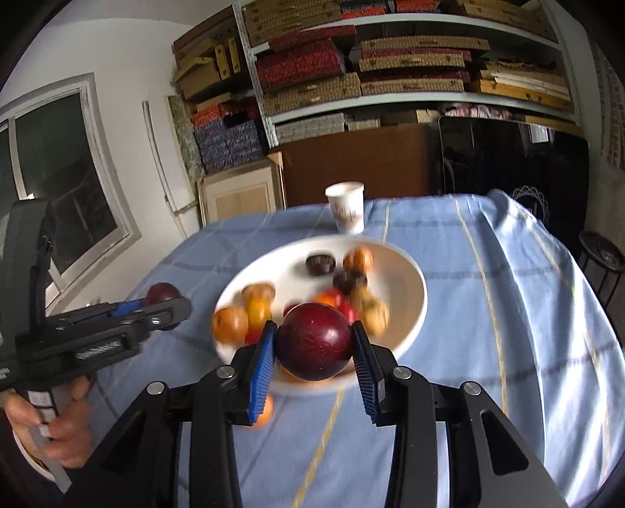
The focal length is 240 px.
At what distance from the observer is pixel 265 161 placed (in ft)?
4.218

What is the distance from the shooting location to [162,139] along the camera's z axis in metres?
1.179

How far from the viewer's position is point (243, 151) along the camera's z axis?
139.4 cm

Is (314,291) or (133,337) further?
(314,291)

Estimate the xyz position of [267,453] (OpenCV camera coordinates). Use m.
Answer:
(-0.041, 0.163, 0.160)

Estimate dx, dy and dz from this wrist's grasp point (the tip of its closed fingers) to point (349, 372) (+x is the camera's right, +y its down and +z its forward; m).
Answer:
(0.029, 0.054, 0.061)

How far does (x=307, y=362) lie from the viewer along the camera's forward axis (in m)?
0.100

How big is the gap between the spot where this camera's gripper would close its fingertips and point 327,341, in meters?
0.029

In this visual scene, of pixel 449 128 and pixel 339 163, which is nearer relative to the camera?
pixel 449 128

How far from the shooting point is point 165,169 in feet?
4.123

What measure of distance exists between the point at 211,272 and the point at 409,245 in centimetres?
37.6

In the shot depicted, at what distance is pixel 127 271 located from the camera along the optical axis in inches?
42.63

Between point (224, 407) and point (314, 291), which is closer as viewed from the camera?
point (224, 407)

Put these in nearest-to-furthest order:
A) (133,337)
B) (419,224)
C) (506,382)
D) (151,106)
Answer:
(133,337) < (506,382) < (419,224) < (151,106)

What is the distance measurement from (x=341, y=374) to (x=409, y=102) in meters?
1.345

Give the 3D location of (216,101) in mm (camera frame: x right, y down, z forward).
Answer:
(-678, -1154, 1287)

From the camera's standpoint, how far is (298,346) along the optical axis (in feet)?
0.329

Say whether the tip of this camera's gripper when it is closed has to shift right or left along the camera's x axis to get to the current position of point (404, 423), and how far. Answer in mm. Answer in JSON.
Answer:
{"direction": "right", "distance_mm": 22}

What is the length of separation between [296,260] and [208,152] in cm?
153.4

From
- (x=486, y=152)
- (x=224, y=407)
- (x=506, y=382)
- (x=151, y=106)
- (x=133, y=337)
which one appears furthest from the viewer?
(x=151, y=106)

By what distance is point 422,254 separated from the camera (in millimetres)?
351

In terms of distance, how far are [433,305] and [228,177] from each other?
4.746 ft

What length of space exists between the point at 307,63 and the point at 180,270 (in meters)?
1.095

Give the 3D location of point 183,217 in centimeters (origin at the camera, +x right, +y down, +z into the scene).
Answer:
(-89.8, -33.6, 145.2)

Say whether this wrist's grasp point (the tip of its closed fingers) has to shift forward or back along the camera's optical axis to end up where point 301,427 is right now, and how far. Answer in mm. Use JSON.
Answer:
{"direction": "forward", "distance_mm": 50}

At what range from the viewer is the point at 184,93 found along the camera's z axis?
1.209 m

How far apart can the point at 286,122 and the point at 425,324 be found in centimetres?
133.8
